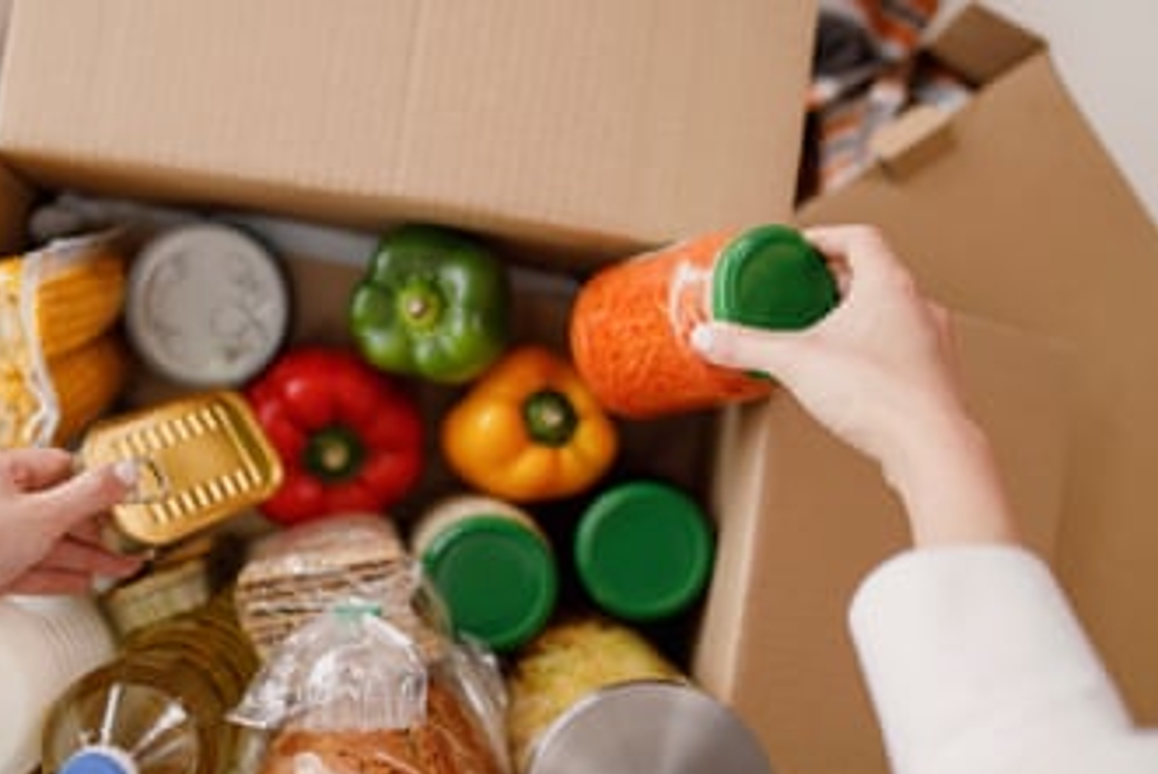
Question: Give the 3D distance separating the clear plastic bread bag at x=376, y=772 and the plastic container with lid at x=683, y=299.
[1] 10 inches [2] 5 inches
Answer: 1

Question: Width across the plastic container with lid at x=683, y=299, please.
[1] 2 inches [2] 3 inches
Answer: 2

Question: Camera distance of the clear plastic bread bag?
[1] 30 inches [2] 46 inches
Answer: 1

